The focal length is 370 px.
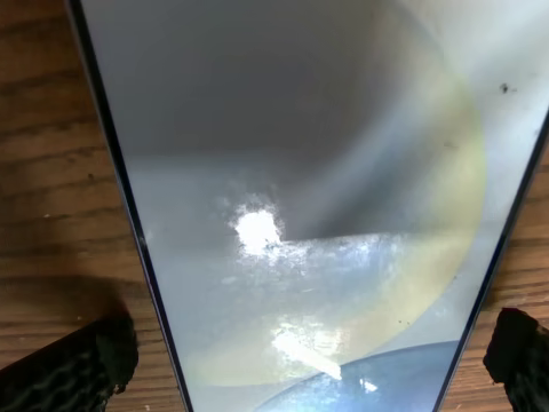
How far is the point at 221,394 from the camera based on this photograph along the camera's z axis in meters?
0.115

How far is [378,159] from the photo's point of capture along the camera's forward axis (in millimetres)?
73

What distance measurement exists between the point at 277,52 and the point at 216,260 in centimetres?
4.7

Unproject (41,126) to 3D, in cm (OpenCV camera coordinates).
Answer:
(-4.1, -1.4, 6.8)

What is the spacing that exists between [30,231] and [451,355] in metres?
0.116

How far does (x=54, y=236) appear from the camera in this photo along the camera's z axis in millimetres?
82

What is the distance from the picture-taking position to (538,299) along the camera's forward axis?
0.319 feet

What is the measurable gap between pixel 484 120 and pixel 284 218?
44 mm

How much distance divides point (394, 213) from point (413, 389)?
0.237 ft

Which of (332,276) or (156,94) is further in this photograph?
(332,276)

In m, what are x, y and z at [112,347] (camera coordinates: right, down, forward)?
(-0.038, 0.033, 0.089)

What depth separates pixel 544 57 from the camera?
0.063 m

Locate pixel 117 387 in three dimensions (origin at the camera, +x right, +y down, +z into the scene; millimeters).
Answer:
(-38, 44, 93)

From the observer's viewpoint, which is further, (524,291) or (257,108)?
(524,291)

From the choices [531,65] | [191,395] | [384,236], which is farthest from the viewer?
[191,395]

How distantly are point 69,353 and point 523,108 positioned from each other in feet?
0.329

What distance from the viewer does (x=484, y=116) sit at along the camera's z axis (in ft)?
0.225

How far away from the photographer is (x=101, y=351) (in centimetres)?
8.6

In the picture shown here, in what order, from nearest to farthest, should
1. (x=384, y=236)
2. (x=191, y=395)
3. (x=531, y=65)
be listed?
(x=531, y=65) → (x=384, y=236) → (x=191, y=395)

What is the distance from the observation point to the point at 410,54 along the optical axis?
62mm

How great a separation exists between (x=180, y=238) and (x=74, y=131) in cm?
2.9

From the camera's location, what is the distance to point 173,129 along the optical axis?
0.227ft

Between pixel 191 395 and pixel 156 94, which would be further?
pixel 191 395
